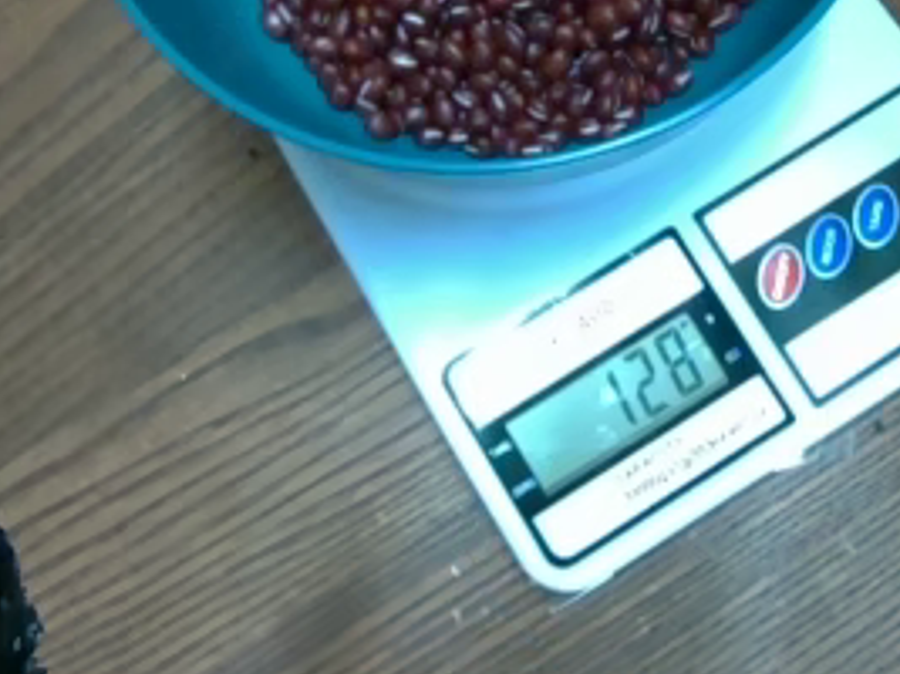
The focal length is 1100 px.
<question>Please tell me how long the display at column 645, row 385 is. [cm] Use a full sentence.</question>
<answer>The estimated length of the display at column 645, row 385 is 5.2 centimetres.</answer>
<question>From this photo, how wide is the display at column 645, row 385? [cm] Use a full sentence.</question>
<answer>The display at column 645, row 385 has a width of 2.0 centimetres.</answer>
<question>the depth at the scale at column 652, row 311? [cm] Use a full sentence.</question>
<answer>The scale at column 652, row 311 has a depth from the camera of 26.8 centimetres.</answer>
